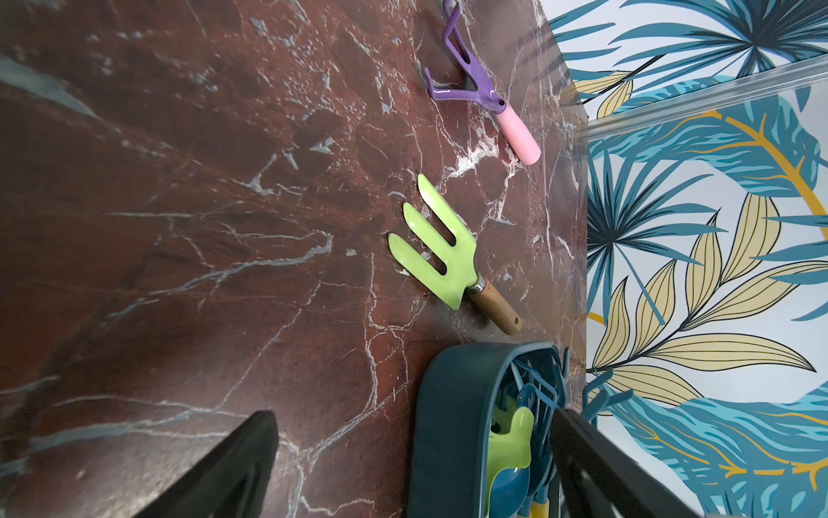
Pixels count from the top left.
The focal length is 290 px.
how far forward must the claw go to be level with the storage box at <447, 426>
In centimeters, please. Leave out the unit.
5.7
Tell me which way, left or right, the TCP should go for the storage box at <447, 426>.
right
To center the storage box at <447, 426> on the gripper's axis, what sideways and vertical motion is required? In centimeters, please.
2.2 right and 8.4 down
